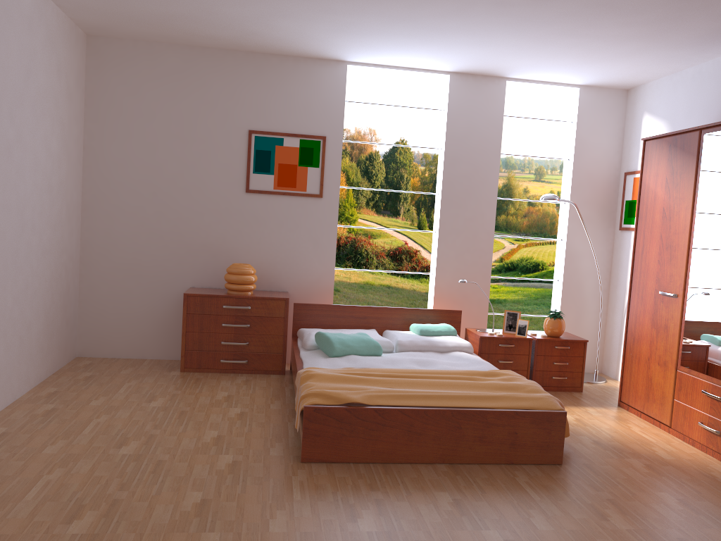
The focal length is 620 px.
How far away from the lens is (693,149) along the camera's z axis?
13.1 ft

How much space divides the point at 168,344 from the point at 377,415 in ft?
8.63

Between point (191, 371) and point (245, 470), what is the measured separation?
198 cm

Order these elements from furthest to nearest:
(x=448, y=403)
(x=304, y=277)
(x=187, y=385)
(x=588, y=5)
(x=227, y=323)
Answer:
1. (x=304, y=277)
2. (x=227, y=323)
3. (x=187, y=385)
4. (x=588, y=5)
5. (x=448, y=403)

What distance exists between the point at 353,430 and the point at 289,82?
315 centimetres

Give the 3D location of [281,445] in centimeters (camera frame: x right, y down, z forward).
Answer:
(-44, 96, 343)

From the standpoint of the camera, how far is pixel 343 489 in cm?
291

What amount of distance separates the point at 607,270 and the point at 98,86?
466cm

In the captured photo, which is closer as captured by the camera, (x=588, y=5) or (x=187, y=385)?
(x=588, y=5)

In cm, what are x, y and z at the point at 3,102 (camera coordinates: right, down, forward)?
(-201, -95, 352)

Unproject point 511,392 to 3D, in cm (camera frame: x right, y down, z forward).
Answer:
(87, 71, 362)

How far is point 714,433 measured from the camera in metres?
3.70

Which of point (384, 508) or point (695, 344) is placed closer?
point (384, 508)

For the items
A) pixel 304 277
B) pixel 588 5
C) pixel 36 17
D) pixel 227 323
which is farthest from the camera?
pixel 304 277

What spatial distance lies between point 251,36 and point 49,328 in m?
2.60

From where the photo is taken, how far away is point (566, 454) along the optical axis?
359 cm

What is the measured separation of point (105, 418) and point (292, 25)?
287cm

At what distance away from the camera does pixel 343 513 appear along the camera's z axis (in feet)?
8.79

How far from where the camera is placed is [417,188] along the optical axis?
7.53 meters

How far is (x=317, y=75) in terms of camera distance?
17.1ft

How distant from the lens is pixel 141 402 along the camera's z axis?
159 inches

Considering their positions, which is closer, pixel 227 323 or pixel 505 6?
pixel 505 6

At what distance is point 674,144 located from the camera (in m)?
4.20
